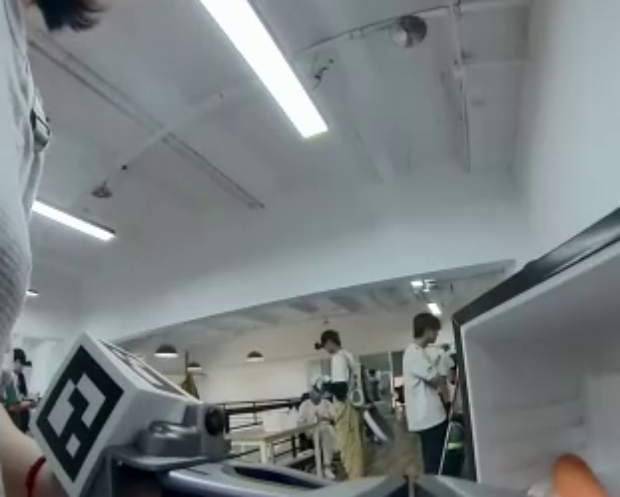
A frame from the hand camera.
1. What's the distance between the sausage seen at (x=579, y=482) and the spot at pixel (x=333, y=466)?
3.63 m
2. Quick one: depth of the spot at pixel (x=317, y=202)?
3.38 m
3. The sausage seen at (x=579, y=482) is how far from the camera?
0.16 m
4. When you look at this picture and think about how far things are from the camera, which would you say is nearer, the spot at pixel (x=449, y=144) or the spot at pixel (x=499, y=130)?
The spot at pixel (x=499, y=130)
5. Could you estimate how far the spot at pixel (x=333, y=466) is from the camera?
2.98 m
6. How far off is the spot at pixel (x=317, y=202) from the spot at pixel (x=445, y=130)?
1.47 m
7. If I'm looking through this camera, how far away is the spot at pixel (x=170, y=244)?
4.13 m
